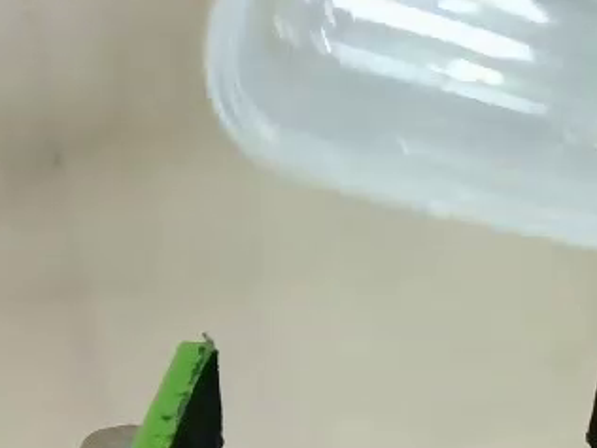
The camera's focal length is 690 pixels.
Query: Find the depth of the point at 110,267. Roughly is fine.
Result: 38 cm
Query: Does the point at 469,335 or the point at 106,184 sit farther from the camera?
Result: the point at 469,335
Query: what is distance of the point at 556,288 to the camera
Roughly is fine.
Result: 44 cm
